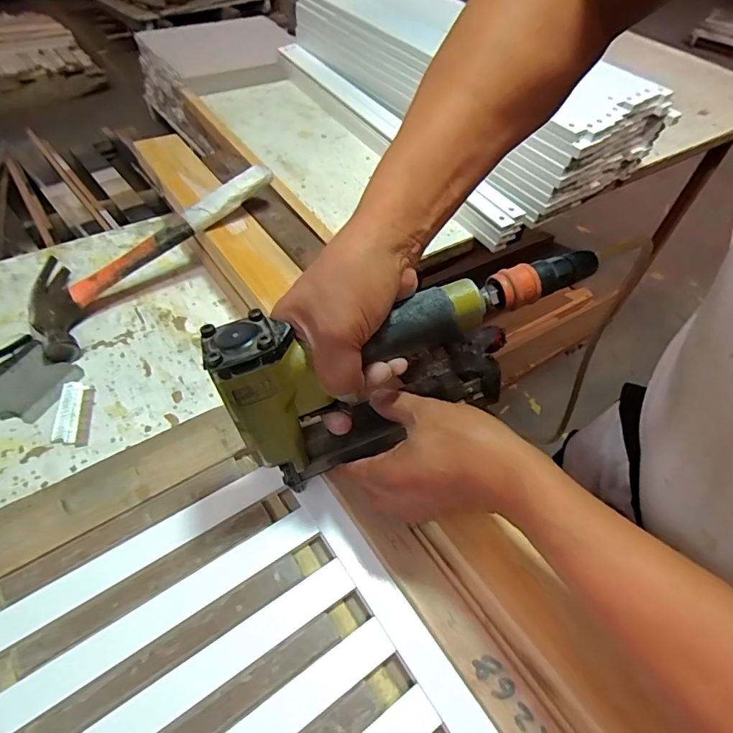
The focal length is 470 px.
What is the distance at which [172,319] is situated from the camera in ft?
1.702

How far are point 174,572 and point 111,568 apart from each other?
4.4 cm

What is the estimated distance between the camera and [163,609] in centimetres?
31.5

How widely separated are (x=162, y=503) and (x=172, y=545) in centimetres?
3.5

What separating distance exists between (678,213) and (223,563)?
54.80 inches

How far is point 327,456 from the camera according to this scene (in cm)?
34.1

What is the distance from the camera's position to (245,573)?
1.091 ft

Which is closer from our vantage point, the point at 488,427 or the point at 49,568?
the point at 488,427

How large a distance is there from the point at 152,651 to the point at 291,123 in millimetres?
812

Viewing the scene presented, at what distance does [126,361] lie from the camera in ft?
1.576

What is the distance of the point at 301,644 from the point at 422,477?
0.142m

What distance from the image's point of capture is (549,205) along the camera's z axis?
0.659 meters

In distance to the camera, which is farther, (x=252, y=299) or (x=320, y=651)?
(x=252, y=299)

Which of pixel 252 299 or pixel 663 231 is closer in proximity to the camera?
pixel 252 299

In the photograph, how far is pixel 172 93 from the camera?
6.600 ft

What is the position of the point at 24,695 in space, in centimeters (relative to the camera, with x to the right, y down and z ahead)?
(-20.3, 19.6, 28.1)

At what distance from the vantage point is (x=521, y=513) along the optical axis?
0.247 m

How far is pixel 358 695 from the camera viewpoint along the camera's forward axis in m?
0.293

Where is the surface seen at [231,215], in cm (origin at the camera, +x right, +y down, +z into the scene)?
(-15.3, -17.1, 53.7)

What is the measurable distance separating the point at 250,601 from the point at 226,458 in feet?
0.370

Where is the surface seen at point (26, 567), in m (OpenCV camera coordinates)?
(-0.233, 0.138, 0.324)

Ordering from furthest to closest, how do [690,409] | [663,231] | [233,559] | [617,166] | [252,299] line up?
[663,231] > [617,166] > [252,299] > [233,559] > [690,409]

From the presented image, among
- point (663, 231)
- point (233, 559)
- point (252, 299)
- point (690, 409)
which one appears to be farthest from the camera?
point (663, 231)
